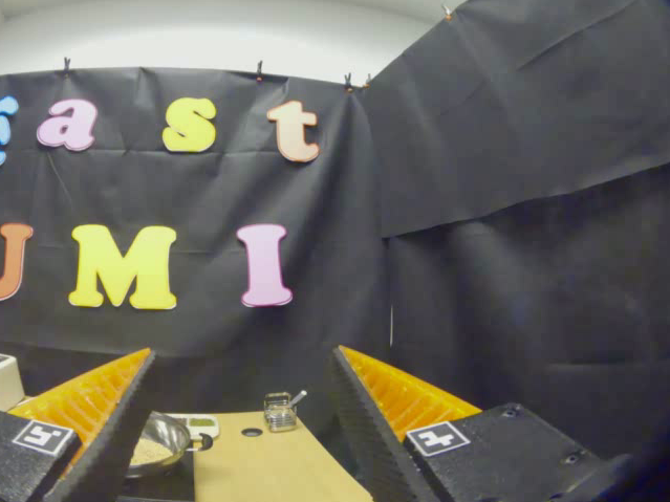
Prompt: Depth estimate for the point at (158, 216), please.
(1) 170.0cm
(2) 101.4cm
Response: 2

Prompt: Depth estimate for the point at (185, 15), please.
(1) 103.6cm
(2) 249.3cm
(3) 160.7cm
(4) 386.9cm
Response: 3

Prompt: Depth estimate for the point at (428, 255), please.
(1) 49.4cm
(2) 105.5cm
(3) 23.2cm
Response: 2

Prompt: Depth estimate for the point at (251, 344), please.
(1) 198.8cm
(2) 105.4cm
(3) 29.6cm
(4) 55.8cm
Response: 2

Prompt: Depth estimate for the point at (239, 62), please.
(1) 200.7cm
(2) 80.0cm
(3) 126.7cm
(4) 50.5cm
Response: 3

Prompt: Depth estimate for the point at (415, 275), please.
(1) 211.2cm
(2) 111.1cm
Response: 2

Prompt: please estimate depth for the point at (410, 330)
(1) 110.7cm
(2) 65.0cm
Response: 1

